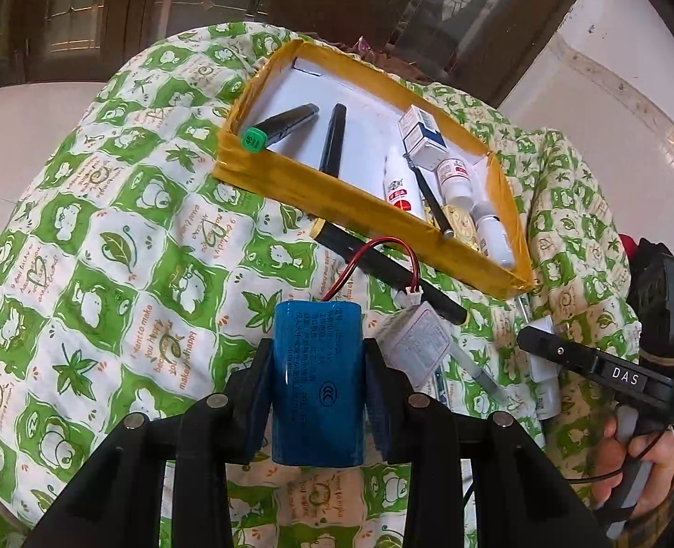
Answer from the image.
Q1. Estimate the distance from the camera to the point at (544, 308). Tell me briefly.
A1. 27.6 cm, roughly.

Q2. Quick one: depth of the point at (106, 107)? Answer in a sentence.
A2. I'd estimate 15.8 cm.

Q3. Next, the distance between the point at (544, 308) and the point at (106, 107). Tell me briefly.
A3. 50.3 cm

